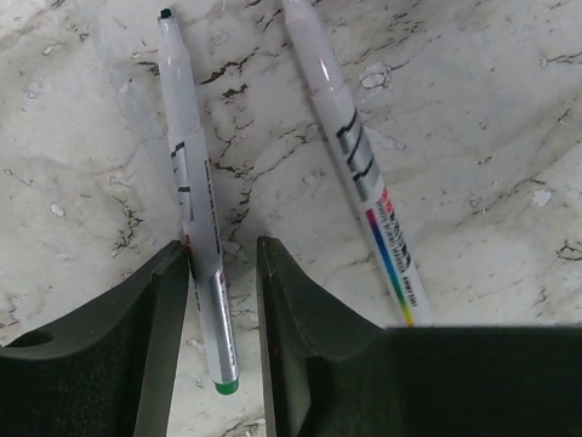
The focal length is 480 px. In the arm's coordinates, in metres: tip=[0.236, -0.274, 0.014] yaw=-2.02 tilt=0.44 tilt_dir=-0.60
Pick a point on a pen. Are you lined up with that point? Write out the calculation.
Pen: at (331, 96)
Where the gripper would land: (220, 247)
Gap right in the picture ≈ 0.030 m
Gap up in the picture ≈ 0.048 m
Picture right, in the arm's axes = (cos(yaw), sin(yaw)) = (cos(-2.02), sin(-2.02)) = (-0.434, -0.901)
Picture up, in the arm's axes = (-sin(yaw), cos(yaw)) = (0.901, -0.434)
Move = gap right × picture right + gap up × picture up = 0.030 × (-0.434, -0.901) + 0.048 × (0.901, -0.434) = (0.030, -0.048) m
Target = tip + move = (0.236, -0.274) + (0.030, -0.048) = (0.266, -0.322) m
Distance to move = √(0.030² + (-0.048)²) = 0.057 m
Lined up (within 0.02 m)? 0.057 ≥ 0.02, so no
